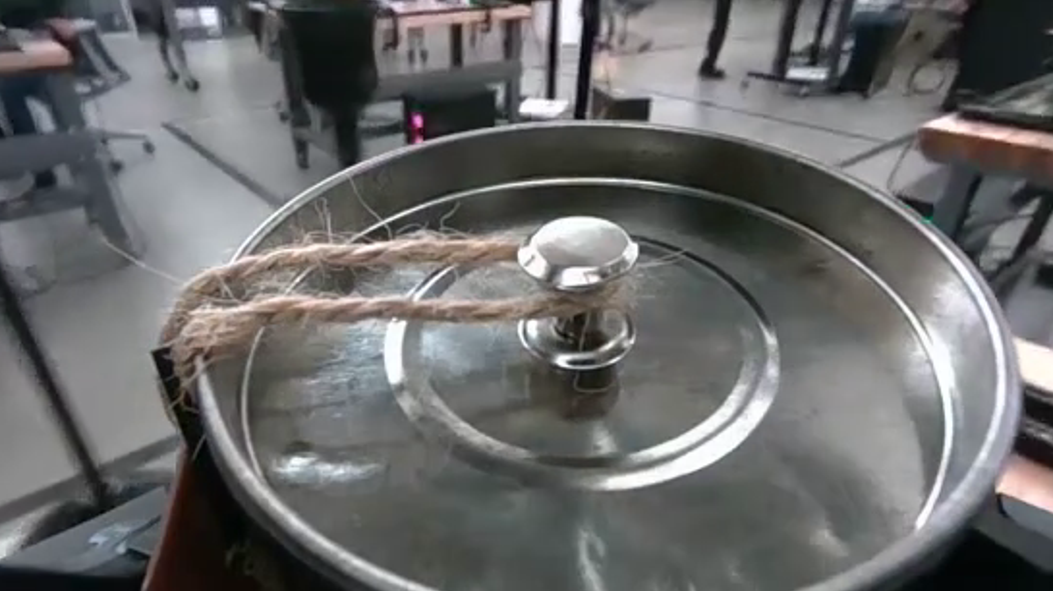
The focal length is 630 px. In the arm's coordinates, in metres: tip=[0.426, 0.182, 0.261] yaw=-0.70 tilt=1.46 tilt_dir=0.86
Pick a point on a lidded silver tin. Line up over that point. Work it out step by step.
Lidded silver tin: pixel (597, 375)
Spot straight below the gripper: (562, 450)
Offset right in the picture ≈ 0.003 m
Offset up in the picture ≈ -0.007 m (as if seen from straight overhead; perspective puts the point's pixel above the landing spot)
Picture right, in the arm's axes = (cos(yaw), sin(yaw)) = (cos(-0.70), sin(-0.70)) = (0.765, -0.644)
Picture up, in the arm's axes = (-sin(yaw), cos(yaw)) = (0.644, 0.765)
Move = offset right × picture right + offset up × picture up = 0.003 × (0.765, -0.644) + (-0.007) × (0.644, 0.765) = (-0.002, -0.007) m
Goal = tip + move = (0.426, 0.182) + (-0.002, -0.007) = (0.424, 0.175) m
Distance to move = √((-0.002)² + (-0.007)²) = 0.007 m
Already lined up (within 0.02 m)? 0.007 < 0.02, so yes
